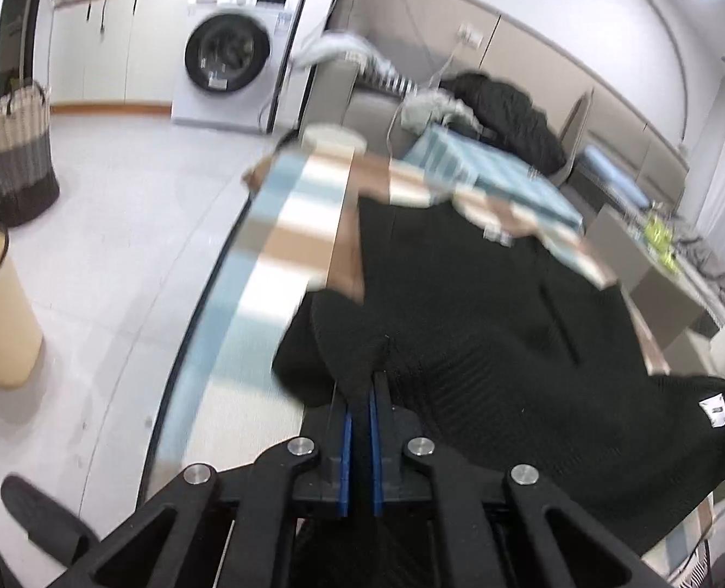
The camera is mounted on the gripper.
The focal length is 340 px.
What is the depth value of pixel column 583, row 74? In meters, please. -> 1.837 meters.
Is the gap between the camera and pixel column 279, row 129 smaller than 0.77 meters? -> No.
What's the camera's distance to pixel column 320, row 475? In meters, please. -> 0.069 meters.
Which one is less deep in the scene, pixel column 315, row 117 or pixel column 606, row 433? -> Pixel column 606, row 433.
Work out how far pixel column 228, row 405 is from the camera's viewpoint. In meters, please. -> 0.212 meters.
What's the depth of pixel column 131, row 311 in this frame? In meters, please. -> 0.796 meters.
